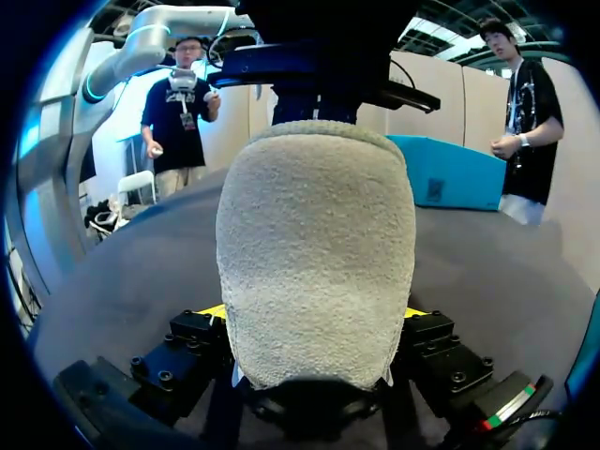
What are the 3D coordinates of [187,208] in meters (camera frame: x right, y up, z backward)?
(-0.269, 0.047, -0.357)

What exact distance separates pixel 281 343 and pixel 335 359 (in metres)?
0.017

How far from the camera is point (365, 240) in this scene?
5.6cm

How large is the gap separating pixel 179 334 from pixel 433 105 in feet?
0.568

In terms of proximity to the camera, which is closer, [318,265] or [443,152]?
[318,265]

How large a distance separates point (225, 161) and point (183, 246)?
1876mm

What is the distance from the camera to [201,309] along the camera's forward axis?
13.5 centimetres

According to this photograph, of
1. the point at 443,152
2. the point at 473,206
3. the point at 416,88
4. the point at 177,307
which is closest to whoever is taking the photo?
the point at 177,307

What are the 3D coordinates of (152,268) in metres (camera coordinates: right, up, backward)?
(-0.193, -0.046, -0.175)

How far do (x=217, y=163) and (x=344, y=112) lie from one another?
2.065 meters

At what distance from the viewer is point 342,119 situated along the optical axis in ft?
0.309

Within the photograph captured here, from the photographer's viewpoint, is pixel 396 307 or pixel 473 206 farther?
pixel 473 206

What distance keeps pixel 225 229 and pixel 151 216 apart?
16.94 inches

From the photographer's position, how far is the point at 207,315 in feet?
0.246

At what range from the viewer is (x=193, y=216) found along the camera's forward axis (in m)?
0.318

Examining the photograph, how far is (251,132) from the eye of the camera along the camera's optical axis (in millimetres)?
1722

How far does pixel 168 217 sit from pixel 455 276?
47.0cm

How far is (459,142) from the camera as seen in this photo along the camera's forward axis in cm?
138.9

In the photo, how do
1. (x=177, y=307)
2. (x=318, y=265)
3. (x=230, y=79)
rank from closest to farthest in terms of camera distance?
(x=318, y=265)
(x=230, y=79)
(x=177, y=307)

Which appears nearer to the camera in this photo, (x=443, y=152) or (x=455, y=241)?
(x=455, y=241)

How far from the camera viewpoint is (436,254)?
0.208 m

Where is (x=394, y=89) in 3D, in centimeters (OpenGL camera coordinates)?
(4.6, 8.0, -8.4)

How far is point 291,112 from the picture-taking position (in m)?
0.089
